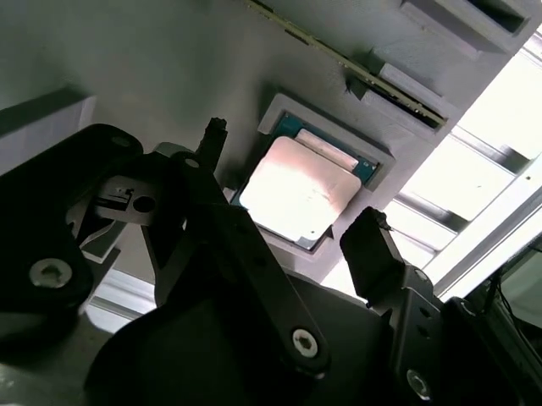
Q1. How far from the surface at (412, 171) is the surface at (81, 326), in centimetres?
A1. About 14.4 cm.

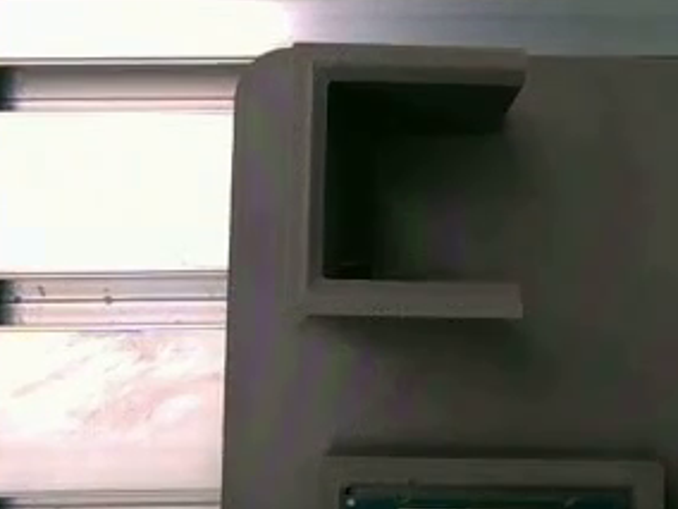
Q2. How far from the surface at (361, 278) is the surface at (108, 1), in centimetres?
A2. About 7.2 cm.

